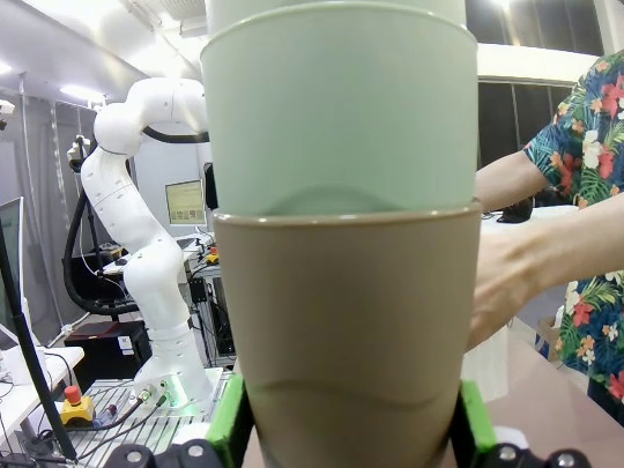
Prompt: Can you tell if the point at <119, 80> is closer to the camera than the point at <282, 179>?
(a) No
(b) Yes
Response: a

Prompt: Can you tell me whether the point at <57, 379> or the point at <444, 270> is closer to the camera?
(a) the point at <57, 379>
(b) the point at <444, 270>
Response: b

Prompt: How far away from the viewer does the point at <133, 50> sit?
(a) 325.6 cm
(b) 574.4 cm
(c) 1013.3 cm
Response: a

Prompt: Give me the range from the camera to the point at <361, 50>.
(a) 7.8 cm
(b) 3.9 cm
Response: a

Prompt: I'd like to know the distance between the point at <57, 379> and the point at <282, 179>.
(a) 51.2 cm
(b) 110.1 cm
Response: b

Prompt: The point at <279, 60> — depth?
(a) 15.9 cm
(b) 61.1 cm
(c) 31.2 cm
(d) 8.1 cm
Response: d

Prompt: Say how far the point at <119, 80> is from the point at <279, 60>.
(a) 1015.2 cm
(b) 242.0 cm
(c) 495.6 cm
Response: c

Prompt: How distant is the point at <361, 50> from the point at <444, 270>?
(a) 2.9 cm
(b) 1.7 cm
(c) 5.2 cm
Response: c

